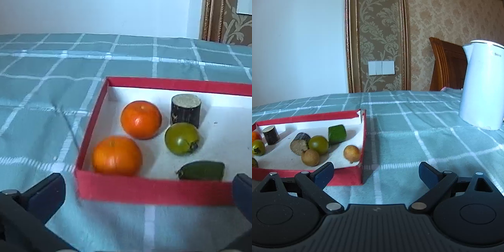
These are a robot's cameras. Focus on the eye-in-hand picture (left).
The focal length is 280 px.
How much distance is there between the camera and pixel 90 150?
0.269 meters

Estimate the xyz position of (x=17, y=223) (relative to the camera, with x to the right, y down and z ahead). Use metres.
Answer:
(-0.033, 0.030, 0.078)

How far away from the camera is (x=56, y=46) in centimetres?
58.5

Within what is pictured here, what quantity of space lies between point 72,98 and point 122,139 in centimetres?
15.7

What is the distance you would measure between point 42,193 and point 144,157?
0.165 meters

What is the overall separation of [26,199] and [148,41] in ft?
1.858

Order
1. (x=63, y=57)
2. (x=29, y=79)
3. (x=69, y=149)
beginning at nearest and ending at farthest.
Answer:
1. (x=69, y=149)
2. (x=29, y=79)
3. (x=63, y=57)

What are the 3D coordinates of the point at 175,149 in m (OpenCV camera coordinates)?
(0.048, 0.022, 0.268)

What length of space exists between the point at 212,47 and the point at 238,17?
344 mm

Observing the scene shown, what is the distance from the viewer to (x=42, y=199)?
122mm

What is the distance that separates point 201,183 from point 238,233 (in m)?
0.053

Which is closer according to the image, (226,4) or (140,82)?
(140,82)

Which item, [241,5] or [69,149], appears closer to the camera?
[69,149]

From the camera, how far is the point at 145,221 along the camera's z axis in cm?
21.4

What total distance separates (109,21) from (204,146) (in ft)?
2.278

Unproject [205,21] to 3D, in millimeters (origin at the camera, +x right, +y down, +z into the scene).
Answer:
(248, -331, 819)

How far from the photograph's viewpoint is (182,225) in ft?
0.688

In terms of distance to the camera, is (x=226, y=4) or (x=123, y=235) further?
(x=226, y=4)

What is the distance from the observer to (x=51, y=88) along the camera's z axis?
16.13 inches

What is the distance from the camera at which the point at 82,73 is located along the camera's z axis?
462 mm

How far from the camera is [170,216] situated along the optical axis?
0.714ft

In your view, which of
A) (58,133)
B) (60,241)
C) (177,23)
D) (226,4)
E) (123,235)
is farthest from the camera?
(177,23)

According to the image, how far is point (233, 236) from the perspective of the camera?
19.7 cm
